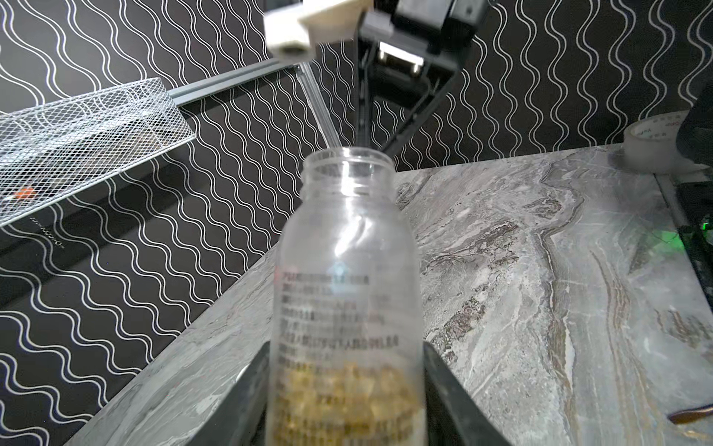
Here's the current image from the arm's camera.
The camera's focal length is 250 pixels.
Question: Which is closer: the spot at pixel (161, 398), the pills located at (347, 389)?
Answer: The pills located at (347, 389) sits closer.

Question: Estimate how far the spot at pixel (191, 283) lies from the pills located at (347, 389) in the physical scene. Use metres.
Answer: 0.641 m

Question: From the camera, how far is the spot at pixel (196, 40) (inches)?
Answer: Roughly 23.7 in from the viewpoint.

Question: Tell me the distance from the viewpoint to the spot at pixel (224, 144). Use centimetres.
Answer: Roughly 64.4 cm.

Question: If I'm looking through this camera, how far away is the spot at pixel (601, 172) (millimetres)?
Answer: I'd estimate 405 mm.

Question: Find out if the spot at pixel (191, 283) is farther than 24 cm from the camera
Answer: Yes

